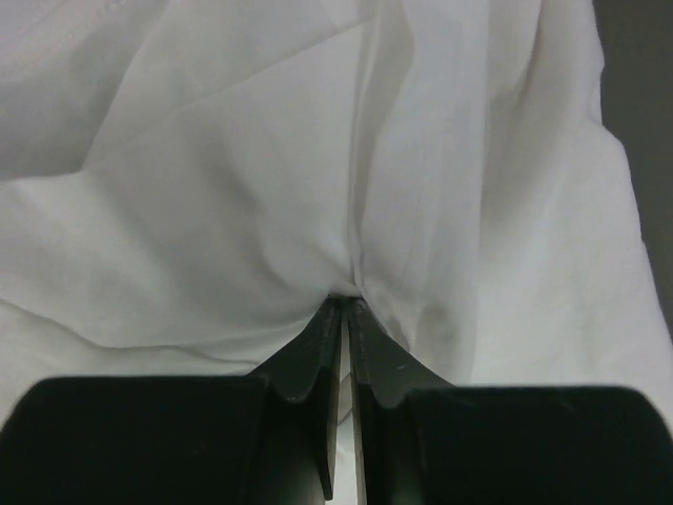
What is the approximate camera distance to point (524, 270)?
0.149 meters

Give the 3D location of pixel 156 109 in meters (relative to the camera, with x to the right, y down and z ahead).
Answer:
(-0.056, -0.043, 0.122)

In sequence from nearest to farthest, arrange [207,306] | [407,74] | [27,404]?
[27,404]
[407,74]
[207,306]

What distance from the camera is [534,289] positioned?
5.99 inches

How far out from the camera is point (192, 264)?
13.8 centimetres

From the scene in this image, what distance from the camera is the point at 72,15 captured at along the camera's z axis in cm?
11.0

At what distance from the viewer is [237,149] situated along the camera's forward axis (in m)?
0.124

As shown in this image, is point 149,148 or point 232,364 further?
point 232,364

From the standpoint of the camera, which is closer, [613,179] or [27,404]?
[27,404]

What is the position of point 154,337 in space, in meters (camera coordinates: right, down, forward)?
(-0.067, 0.030, 0.146)

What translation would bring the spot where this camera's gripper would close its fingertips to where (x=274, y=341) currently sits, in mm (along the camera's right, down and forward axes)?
(-26, 13, 2)

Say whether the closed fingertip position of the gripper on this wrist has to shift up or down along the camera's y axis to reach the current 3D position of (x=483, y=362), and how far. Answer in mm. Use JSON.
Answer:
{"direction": "down", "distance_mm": 24}

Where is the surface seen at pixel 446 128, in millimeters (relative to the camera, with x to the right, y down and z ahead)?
(33, -39, 128)

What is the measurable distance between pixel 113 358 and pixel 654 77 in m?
0.207

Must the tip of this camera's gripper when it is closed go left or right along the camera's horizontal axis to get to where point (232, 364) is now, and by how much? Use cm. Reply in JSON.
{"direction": "left", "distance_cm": 4.2}

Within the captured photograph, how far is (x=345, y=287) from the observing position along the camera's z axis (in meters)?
0.143

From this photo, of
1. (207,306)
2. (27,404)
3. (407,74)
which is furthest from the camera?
(207,306)

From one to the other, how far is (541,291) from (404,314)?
0.052 metres

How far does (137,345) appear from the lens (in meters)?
0.147

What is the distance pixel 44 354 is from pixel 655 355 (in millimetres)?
236

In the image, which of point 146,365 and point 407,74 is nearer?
point 407,74

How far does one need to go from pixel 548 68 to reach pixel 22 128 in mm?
160

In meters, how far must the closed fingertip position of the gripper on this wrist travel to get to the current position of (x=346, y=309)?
0.007

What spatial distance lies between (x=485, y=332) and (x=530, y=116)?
79 mm

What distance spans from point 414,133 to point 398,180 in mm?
15

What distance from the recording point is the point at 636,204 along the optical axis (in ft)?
0.470

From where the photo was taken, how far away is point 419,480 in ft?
0.112
